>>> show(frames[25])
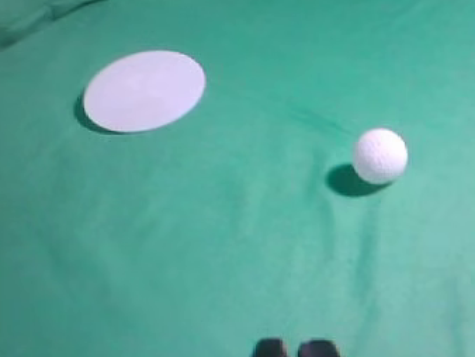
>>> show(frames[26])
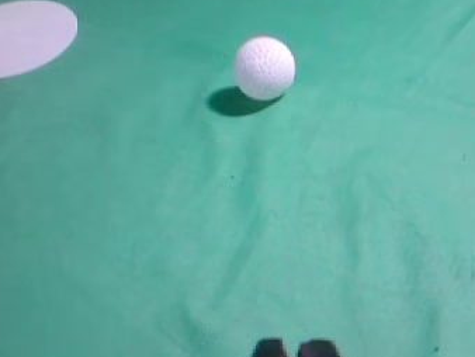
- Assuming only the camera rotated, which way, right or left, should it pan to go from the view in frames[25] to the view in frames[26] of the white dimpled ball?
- Right.
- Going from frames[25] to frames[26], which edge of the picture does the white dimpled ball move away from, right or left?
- Right.
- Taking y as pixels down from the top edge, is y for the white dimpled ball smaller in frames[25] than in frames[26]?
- No.
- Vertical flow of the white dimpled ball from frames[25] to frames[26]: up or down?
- Up.
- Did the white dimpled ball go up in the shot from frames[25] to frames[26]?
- Yes.
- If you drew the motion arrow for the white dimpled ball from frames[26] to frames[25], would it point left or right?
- Right.
